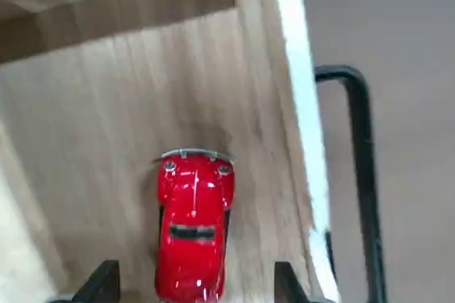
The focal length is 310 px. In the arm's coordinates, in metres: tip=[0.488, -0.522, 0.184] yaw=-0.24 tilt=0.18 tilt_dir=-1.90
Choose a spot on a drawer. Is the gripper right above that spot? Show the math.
Drawer: at (108, 155)
Where the gripper would land: (199, 263)
Error right in the picture ≈ -0.058 m
Error up in the picture ≈ 0.044 m
Picture right, in the arm's axes = (cos(yaw), sin(yaw)) = (cos(-0.24), sin(-0.24)) = (0.971, -0.238)
Picture up, in the arm's axes = (-sin(yaw), cos(yaw)) = (0.238, 0.971)
Move = error right × picture right + error up × picture up = -0.058 × (0.971, -0.238) + 0.044 × (0.238, 0.971) = (-0.046, 0.057) m
Goal = tip + move = (0.488, -0.522) + (-0.046, 0.057) = (0.442, -0.465) m
Length of the move = √((-0.046)² + 0.057²) = 0.073 m
Lined up (within 0.02 m)? 0.073 ≥ 0.02, so no
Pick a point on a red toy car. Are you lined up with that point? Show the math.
Red toy car: at (194, 237)
Where the gripper would land: (199, 263)
Error right in the picture ≈ -0.002 m
Error up in the picture ≈ 0.013 m
Picture right, in the arm's axes = (cos(yaw), sin(yaw)) = (cos(-0.24), sin(-0.24)) = (0.971, -0.238)
Picture up, in the arm's axes = (-sin(yaw), cos(yaw)) = (0.238, 0.971)
Move = error right × picture right + error up × picture up = -0.002 × (0.971, -0.238) + 0.013 × (0.238, 0.971) = (0.001, 0.013) m
Goal = tip + move = (0.488, -0.522) + (0.001, 0.013) = (0.489, -0.509) m
Length of the move = √(0.001² + 0.013²) = 0.013 m
Lined up (within 0.02 m)? 0.013 < 0.02, so yes
